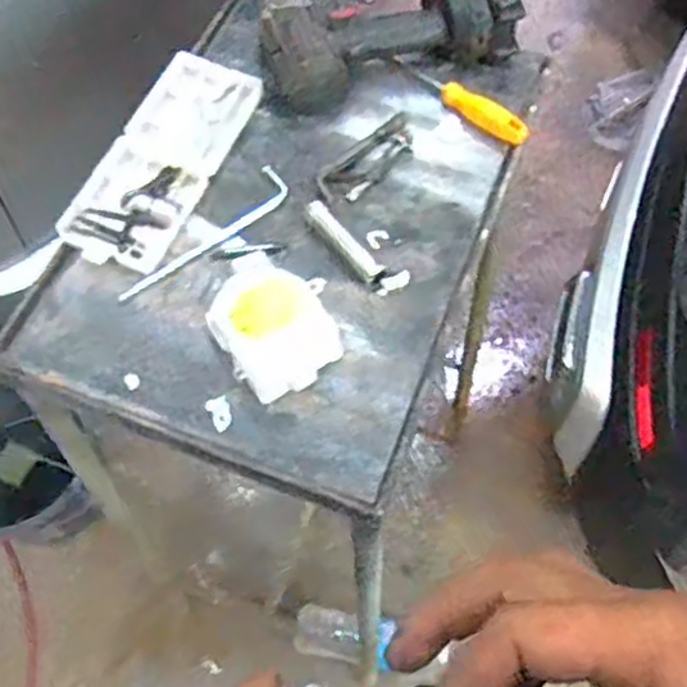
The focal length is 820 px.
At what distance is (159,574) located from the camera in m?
1.41

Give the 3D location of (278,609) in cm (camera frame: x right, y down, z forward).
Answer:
(-10.6, 43.5, 135.9)

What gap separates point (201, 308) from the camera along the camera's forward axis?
659 millimetres

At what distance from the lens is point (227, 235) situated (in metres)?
0.70

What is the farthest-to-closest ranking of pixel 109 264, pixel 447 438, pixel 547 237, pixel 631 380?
1. pixel 547 237
2. pixel 447 438
3. pixel 631 380
4. pixel 109 264

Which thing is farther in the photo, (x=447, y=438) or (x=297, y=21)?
(x=447, y=438)

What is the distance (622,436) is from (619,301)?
197mm

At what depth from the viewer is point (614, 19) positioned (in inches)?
79.00

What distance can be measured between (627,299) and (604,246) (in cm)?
14.2

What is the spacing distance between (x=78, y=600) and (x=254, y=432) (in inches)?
37.00

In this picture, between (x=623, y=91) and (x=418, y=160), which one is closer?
(x=418, y=160)

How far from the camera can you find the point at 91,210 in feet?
2.24

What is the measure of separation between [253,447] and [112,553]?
913 mm

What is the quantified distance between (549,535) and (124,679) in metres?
0.79

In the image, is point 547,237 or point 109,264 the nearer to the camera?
point 109,264

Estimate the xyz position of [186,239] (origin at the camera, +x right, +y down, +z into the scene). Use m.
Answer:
(-0.132, -0.088, 0.689)

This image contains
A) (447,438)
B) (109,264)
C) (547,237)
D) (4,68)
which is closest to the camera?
(109,264)

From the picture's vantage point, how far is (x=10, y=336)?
664mm

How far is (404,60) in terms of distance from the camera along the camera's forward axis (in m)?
0.77

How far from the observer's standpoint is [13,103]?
4.591 feet

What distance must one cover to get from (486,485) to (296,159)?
1016 mm

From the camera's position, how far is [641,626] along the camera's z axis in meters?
0.26

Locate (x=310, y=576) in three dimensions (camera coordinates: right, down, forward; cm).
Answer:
(-5.4, 38.3, 136.4)
